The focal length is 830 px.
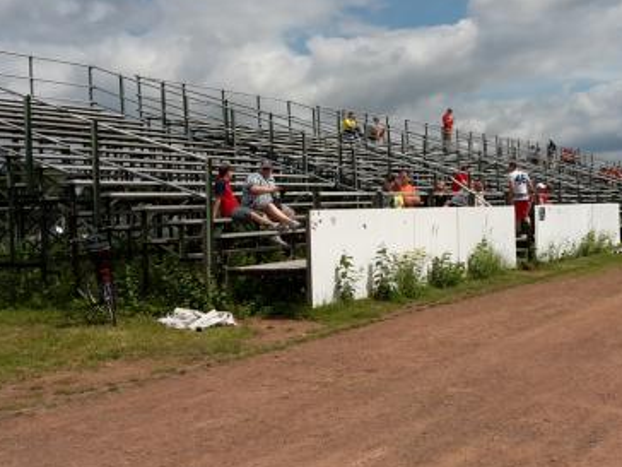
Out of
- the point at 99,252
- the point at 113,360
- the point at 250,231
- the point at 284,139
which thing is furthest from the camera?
the point at 284,139

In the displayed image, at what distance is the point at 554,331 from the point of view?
32.6ft

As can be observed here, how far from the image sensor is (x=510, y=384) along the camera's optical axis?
23.6 ft

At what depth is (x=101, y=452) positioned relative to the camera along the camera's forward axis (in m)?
5.62

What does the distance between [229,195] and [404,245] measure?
10.2ft

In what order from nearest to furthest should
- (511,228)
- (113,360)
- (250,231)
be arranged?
(113,360) → (250,231) → (511,228)

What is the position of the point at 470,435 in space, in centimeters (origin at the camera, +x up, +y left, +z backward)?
(-138, -110, -569)

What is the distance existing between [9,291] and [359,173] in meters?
13.0

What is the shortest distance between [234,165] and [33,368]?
39.0 ft

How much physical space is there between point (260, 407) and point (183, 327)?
4147mm

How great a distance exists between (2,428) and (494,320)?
6.60m

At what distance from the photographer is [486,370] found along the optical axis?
7.81 metres

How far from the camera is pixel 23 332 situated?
10.8 meters

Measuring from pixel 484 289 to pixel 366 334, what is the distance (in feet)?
16.7

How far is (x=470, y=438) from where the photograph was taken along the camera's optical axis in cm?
560

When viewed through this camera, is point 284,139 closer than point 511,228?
No

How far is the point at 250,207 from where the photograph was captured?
13.6m

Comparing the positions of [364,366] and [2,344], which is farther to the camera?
[2,344]

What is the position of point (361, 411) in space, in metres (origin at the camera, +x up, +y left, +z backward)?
(-1.37, -0.39, -6.46)

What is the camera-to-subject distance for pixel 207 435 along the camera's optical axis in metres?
5.94

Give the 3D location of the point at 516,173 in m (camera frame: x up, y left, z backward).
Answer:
(1.41, -4.85, -19.35)

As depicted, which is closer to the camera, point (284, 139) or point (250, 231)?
point (250, 231)

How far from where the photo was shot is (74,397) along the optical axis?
7.31m
